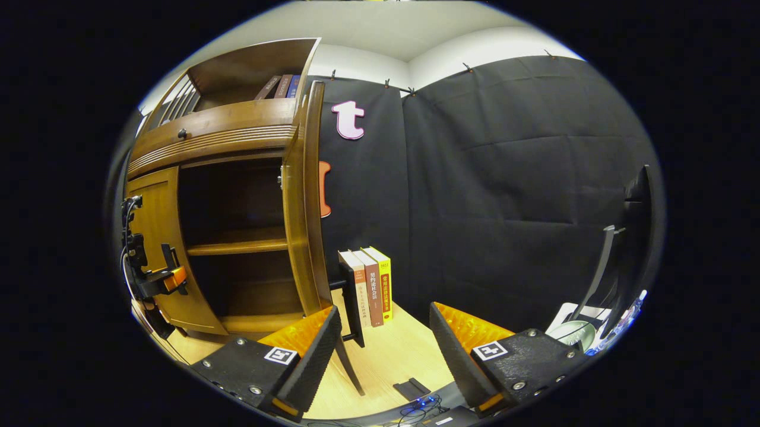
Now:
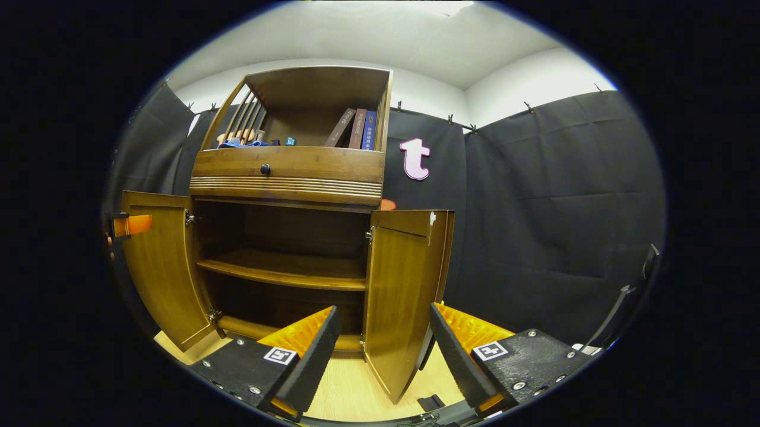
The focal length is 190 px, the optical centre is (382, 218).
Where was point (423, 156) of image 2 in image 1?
[357, 117]
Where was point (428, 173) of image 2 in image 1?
[363, 132]
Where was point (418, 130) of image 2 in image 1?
[352, 94]
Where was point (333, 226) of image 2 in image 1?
[263, 194]
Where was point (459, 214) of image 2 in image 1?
[398, 170]
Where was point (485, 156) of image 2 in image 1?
[424, 113]
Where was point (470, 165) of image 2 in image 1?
[408, 124]
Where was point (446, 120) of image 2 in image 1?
[383, 84]
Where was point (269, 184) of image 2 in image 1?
[185, 146]
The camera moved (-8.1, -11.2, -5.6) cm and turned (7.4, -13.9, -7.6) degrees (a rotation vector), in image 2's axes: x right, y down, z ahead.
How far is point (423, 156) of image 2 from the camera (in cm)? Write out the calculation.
Same point in image 1: (357, 117)
Lens distortion: too large to triangulate
Depth by eye ≈ 117.1 cm
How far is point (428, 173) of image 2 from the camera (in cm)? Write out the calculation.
Same point in image 1: (363, 132)
Lens distortion: too large to triangulate
Depth by eye ≈ 117.1 cm
